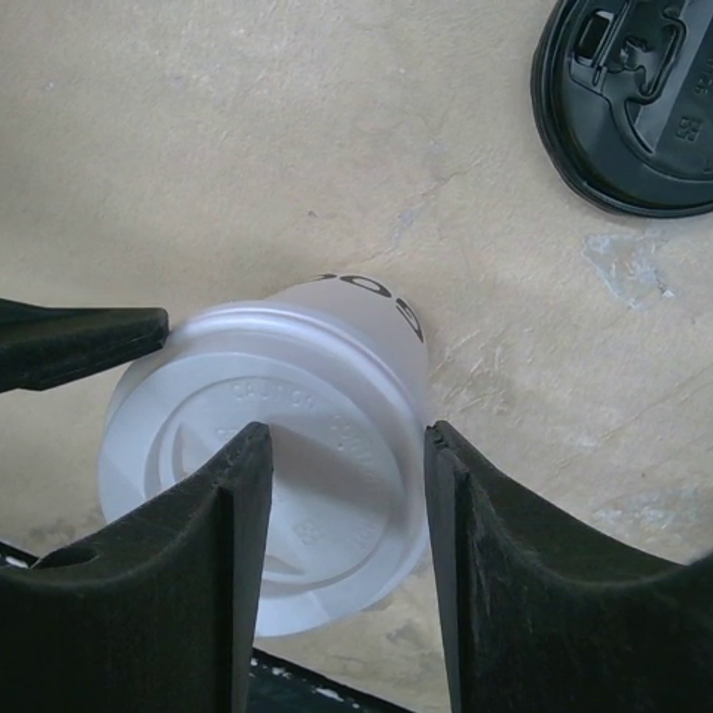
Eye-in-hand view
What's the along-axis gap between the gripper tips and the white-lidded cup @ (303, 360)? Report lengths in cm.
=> 1.0cm
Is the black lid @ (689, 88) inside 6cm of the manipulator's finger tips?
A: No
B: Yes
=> A
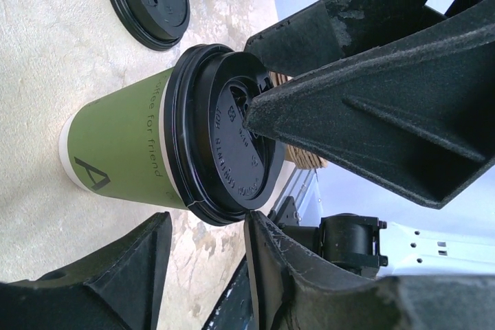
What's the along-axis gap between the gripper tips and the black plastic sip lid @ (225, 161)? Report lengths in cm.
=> 0.6cm
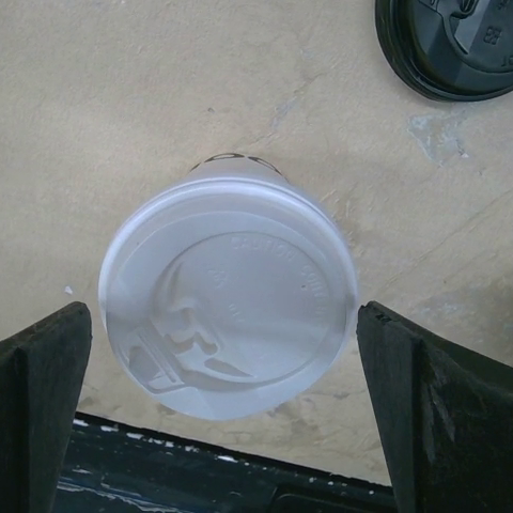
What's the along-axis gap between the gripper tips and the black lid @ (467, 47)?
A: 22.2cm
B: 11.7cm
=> B
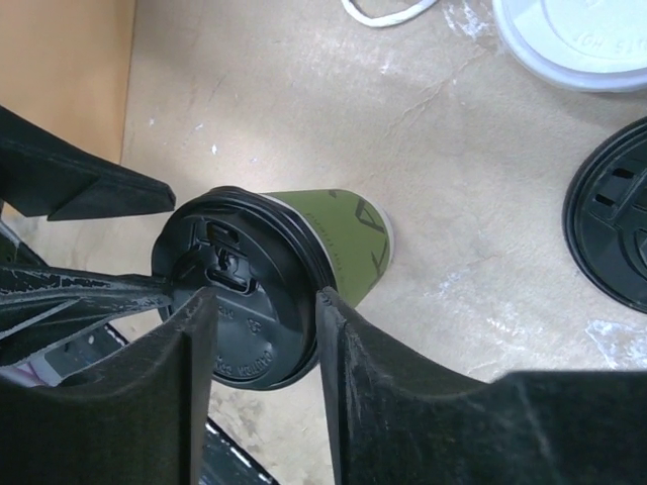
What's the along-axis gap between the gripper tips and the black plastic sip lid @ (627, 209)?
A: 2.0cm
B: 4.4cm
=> B
